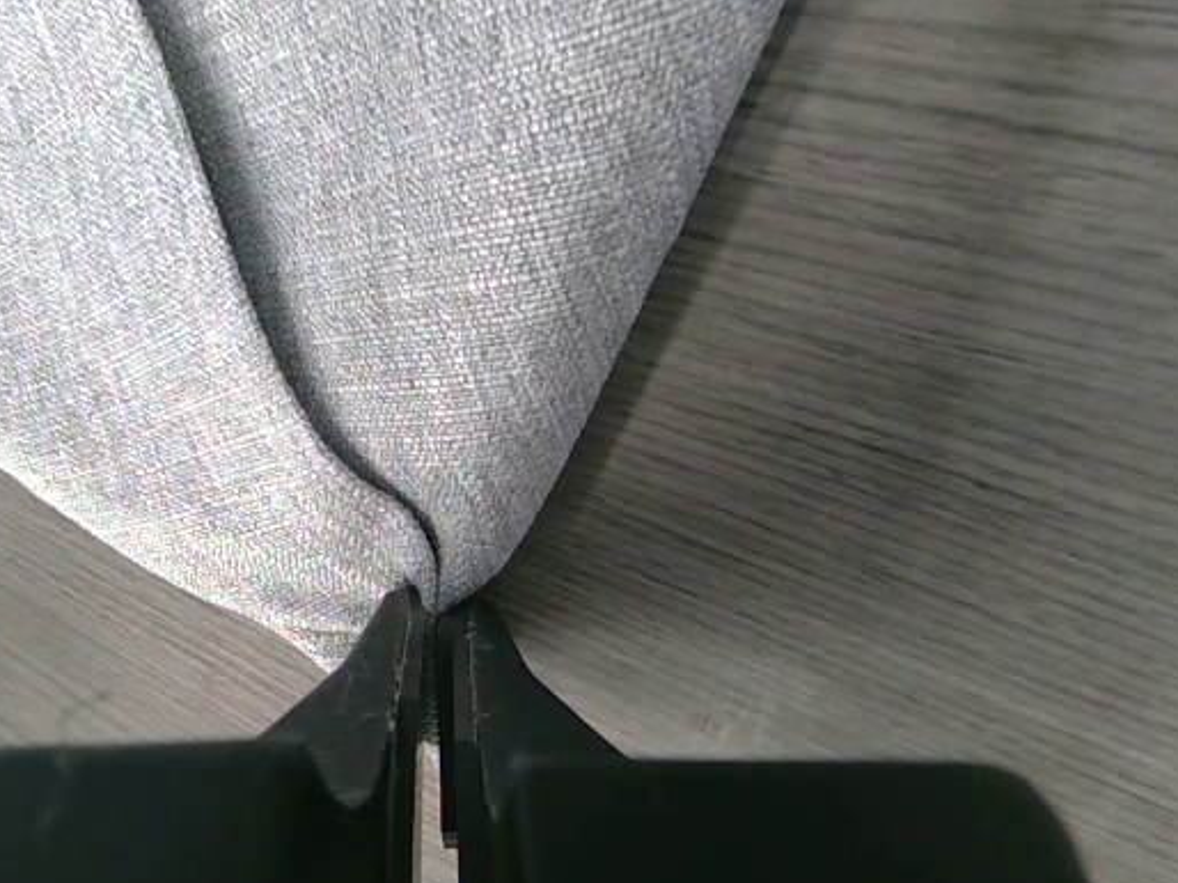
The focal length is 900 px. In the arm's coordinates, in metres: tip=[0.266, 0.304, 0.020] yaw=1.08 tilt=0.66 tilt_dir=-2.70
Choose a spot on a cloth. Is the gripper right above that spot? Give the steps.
Cloth: pixel (266, 258)
Spot straight below the gripper: (463, 602)
Gap right in the picture ≈ -0.025 m
Gap up in the picture ≈ 0.058 m
Picture right, in the arm's axes = (cos(yaw), sin(yaw)) = (cos(1.08), sin(1.08)) = (0.471, 0.882)
Picture up, in the arm's axes = (-sin(yaw), cos(yaw)) = (-0.882, 0.471)
Move = gap right × picture right + gap up × picture up = -0.025 × (0.471, 0.882) + 0.058 × (-0.882, 0.471) = (-0.063, 0.005) m
Goal = tip + move = (0.266, 0.304) + (-0.063, 0.005) = (0.203, 0.309) m
Distance to move = √((-0.063)² + 0.005²) = 0.063 m
Lined up (within 0.02 m)? 0.063 ≥ 0.02, so no
